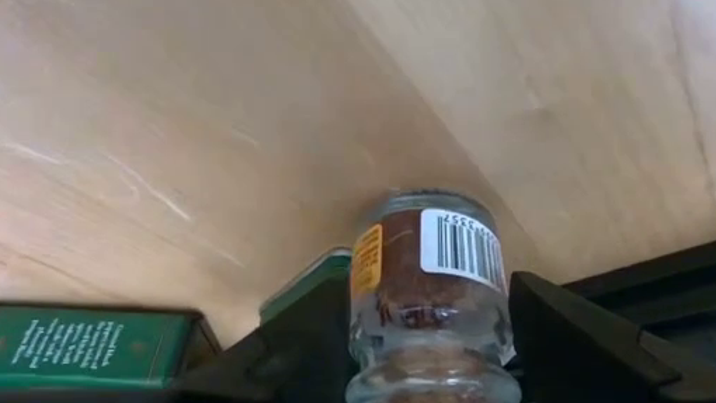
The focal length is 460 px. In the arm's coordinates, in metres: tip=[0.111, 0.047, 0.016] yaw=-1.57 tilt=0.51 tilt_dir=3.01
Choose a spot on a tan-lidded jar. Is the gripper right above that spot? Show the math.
Tan-lidded jar: pixel (430, 318)
Where the gripper would land: (431, 292)
Error right in the image ~ 0.000 m
Error up in the image ~ 0.012 m, ignoring height (the point only appears below the landing spot because of the viewpoint)
Image right, in the arm's axes = (cos(yaw), sin(yaw)) = (cos(-1.57), sin(-1.57)) = (0.001, -1.000)
Image up, in the arm's axes = (-sin(yaw), cos(yaw)) = (1.000, 0.001)
Move = error right * image right + error up * image up = 0.000 * (0.001, -1.000) + 0.012 * (1.000, 0.001) = (0.012, 0.000) m
Target = tip + move = (0.111, 0.047) + (0.012, 0.000) = (0.123, 0.047) m
Distance to move = sqrt(0.012**2 + 0.000**2) = 0.012 m
Lined up (within 0.02 m)? 0.012 < 0.02, so yes
